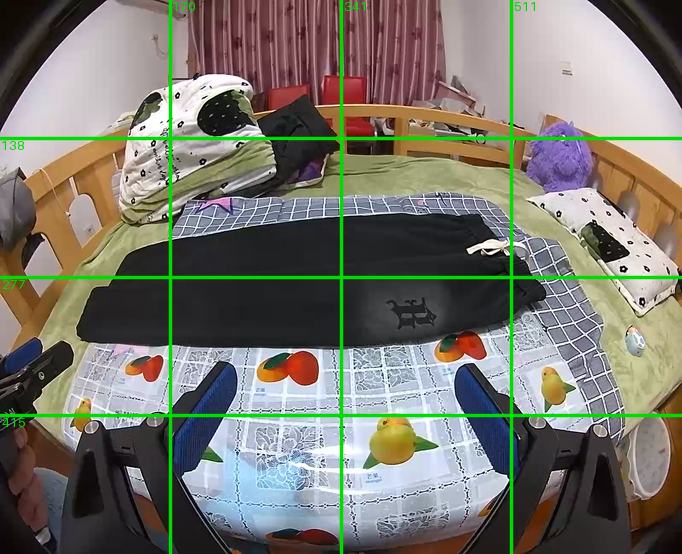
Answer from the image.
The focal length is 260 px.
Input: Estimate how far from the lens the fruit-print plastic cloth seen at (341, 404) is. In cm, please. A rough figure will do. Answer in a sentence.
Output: I'd estimate 30 cm.
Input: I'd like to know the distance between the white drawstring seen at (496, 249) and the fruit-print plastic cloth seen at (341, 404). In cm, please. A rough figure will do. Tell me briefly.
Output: About 43 cm apart.
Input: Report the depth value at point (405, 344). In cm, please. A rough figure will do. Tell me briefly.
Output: 37 cm, roughly.
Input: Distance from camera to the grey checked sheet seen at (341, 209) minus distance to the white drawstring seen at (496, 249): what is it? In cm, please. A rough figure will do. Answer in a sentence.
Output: Depth difference is 19 cm.
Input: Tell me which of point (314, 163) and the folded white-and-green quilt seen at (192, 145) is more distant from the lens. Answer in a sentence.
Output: The farther one is point (314, 163).
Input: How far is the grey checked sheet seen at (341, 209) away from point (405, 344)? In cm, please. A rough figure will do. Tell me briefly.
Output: Best guess: 43 cm.
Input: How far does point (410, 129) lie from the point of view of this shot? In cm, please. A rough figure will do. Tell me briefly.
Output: Depth: 154 cm.
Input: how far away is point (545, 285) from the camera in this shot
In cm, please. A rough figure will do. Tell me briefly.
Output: Somewhere near 45 cm.
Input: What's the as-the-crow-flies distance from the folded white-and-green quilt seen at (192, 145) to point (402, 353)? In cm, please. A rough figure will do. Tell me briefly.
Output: Close to 81 cm.
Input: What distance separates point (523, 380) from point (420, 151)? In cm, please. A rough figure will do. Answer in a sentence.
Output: I'd say 111 cm.
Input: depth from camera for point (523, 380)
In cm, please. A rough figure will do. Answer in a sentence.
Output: Its depth is about 29 cm.
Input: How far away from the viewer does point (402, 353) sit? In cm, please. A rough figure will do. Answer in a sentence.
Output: It's roughly 36 cm from the lens.
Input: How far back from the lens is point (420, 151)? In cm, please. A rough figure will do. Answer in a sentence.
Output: I'd say 107 cm.
